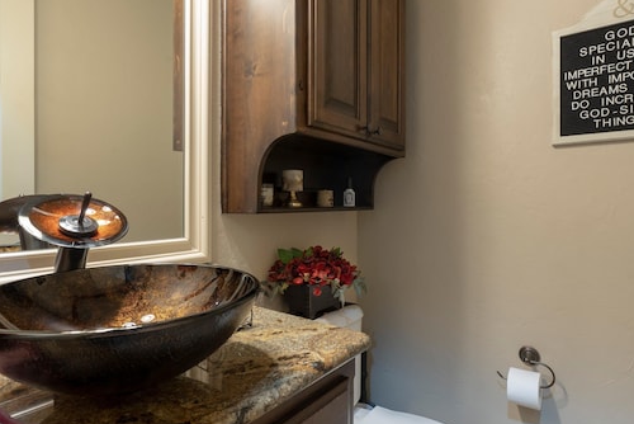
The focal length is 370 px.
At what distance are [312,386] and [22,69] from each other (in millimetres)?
915

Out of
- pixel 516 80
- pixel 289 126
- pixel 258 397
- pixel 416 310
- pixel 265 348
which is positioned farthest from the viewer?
pixel 416 310

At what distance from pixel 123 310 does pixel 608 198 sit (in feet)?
4.63

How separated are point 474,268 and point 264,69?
1054 millimetres

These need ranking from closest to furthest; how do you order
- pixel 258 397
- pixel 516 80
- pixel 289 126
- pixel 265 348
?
pixel 258 397 < pixel 265 348 < pixel 289 126 < pixel 516 80

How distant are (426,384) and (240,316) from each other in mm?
1282

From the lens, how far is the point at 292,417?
1.90 feet

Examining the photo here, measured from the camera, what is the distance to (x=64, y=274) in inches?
26.7

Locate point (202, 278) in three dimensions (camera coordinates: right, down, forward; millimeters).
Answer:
(-233, 135, 758)

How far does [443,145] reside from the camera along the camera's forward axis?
1475mm

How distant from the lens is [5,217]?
29.5 inches

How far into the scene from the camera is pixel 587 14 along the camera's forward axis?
1.18 m

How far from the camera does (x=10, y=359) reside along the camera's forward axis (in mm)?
409

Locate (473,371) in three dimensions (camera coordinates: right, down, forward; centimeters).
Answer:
(61, 61, 143)

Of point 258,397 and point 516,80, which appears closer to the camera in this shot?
point 258,397

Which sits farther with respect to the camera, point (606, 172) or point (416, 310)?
point (416, 310)

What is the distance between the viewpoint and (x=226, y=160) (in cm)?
112

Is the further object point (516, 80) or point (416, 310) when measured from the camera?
point (416, 310)

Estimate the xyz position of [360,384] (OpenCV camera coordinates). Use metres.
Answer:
(0.19, 0.73, 1.59)

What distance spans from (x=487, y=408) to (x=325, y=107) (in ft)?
4.14

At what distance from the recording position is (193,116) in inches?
42.5

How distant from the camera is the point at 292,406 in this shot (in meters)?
0.60

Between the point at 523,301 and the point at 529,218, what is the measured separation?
0.30m
